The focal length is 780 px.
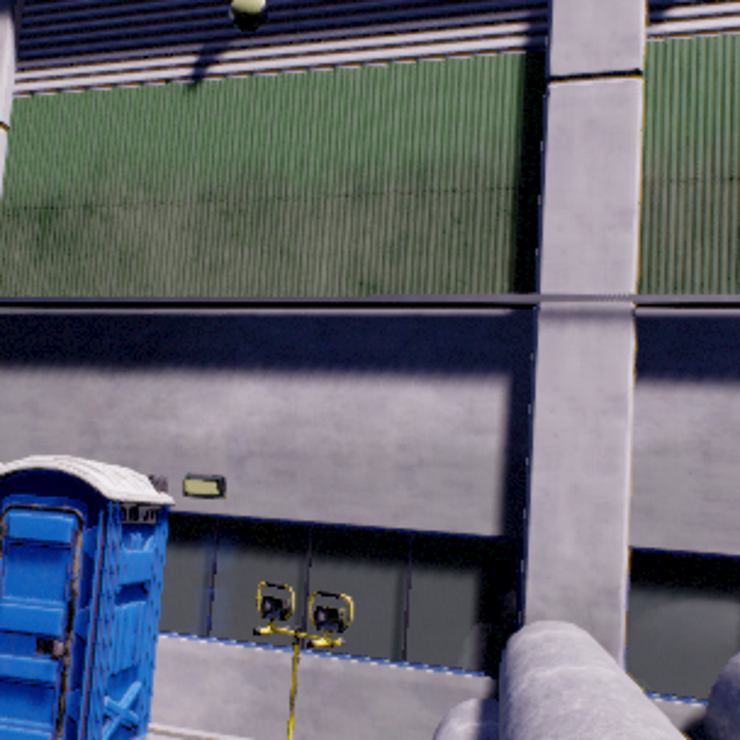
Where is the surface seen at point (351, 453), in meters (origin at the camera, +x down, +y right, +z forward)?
(0.99, -0.25, 8.89)

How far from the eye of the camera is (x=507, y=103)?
947 centimetres

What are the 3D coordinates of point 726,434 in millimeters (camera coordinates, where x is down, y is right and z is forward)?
(701, 3538, 8344)

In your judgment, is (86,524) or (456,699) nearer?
(86,524)

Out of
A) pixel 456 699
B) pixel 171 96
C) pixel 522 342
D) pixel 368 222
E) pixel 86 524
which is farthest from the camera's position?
pixel 171 96

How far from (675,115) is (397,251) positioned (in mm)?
3232

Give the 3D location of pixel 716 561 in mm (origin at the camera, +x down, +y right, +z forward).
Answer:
(1975, 3449, 8217)

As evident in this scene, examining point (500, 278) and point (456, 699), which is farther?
point (500, 278)

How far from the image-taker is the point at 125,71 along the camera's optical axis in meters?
10.4

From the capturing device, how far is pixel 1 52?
10591 millimetres

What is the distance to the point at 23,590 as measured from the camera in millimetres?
6993

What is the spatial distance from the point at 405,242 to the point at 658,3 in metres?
3.72

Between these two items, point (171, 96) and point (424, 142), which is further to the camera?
point (171, 96)

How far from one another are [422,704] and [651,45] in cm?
761

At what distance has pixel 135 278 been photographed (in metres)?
9.79

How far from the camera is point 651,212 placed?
29.3ft

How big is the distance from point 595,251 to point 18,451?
7.30 metres

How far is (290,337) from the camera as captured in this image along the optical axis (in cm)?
930

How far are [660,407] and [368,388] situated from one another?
306 cm

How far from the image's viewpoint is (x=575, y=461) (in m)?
8.30

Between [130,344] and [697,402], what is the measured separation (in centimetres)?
650

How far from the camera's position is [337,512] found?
345 inches

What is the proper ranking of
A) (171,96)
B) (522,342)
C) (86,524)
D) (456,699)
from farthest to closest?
(171,96), (522,342), (456,699), (86,524)
